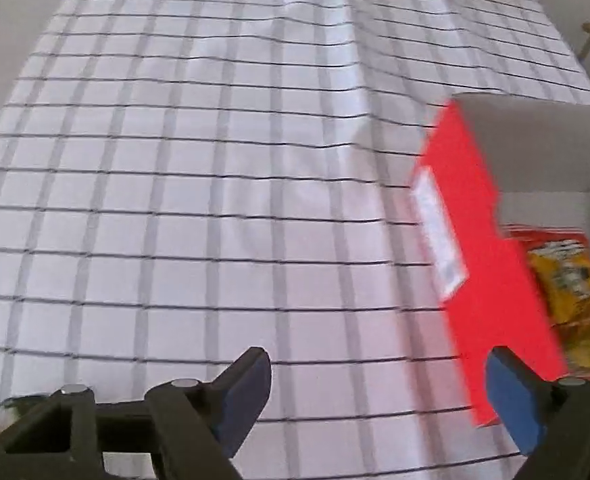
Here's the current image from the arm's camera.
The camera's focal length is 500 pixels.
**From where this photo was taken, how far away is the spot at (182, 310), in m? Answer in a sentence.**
The z-distance from the camera to the spot at (182, 310) is 0.330 m.

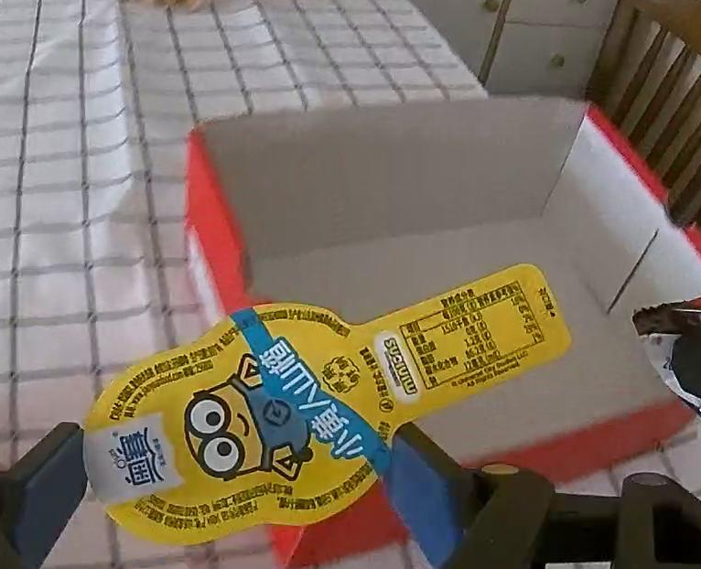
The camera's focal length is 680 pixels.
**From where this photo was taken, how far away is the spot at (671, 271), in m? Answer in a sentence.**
The z-distance from the camera to the spot at (671, 271) is 0.397 m.

